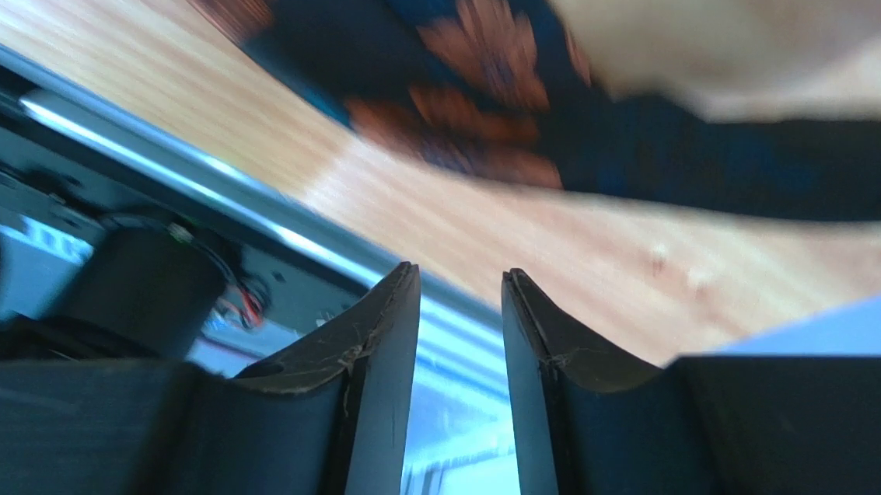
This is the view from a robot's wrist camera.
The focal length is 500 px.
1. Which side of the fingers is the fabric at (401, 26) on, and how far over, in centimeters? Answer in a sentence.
The lateral move that lines the hand up with the fabric at (401, 26) is 1.8 cm to the left.
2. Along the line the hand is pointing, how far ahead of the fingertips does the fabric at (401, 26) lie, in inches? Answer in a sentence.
The along-axis distance from the fingertips to the fabric at (401, 26) works out to 2.5 in.
